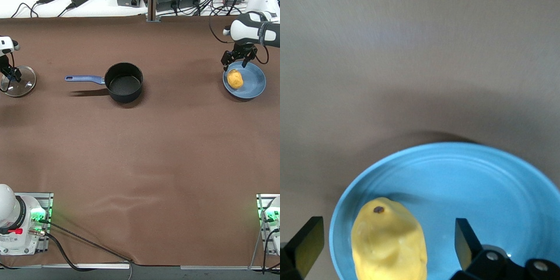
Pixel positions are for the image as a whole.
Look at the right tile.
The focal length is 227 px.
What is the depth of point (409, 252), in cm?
15.3
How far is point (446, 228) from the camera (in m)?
0.203
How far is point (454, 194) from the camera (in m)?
0.191
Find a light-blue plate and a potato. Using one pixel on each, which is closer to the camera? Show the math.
Light-blue plate: pixel (498, 192), depth ≈ 18.6 cm
Potato: pixel (390, 240), depth ≈ 14.8 cm
Depths: 14.8 < 18.6
Answer: potato
